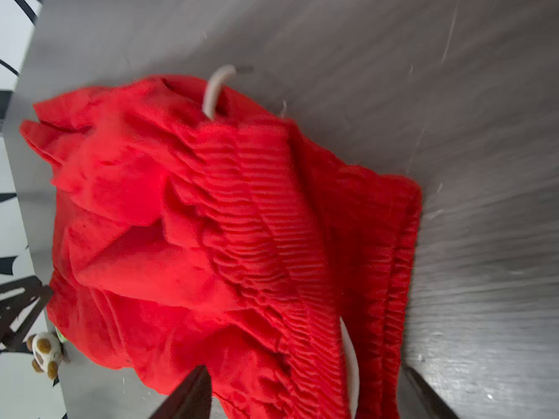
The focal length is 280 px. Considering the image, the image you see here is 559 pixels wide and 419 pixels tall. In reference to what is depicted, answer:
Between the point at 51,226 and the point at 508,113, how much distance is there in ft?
2.150

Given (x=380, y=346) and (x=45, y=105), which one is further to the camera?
(x=45, y=105)

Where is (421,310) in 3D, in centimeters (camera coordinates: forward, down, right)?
(12.8, 4.5, 6.8)

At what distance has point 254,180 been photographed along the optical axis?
0.113m

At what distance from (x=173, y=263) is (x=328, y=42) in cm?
14.5

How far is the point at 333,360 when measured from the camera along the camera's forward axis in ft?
0.396

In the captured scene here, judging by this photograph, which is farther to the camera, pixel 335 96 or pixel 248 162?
pixel 335 96

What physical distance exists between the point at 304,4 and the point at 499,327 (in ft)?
0.565

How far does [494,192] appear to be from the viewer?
0.105m

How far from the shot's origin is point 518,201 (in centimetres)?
10.0

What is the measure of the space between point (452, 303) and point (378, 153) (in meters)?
0.072

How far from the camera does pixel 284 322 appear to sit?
131 millimetres

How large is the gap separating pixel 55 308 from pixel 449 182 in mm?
534

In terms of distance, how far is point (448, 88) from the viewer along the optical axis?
11.2 cm

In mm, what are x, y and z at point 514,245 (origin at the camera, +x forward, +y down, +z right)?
(102, 13, 91)

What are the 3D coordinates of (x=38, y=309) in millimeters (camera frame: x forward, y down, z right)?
(403, 124, -315)

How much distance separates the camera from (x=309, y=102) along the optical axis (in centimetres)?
15.8

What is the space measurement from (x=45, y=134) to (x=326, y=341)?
17.16 inches

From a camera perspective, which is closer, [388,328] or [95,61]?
[388,328]

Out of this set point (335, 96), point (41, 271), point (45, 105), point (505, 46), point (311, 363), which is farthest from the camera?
point (41, 271)

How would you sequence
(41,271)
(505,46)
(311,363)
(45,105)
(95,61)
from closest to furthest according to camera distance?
(505,46)
(311,363)
(95,61)
(45,105)
(41,271)

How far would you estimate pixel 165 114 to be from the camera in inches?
4.98

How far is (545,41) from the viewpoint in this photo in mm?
91
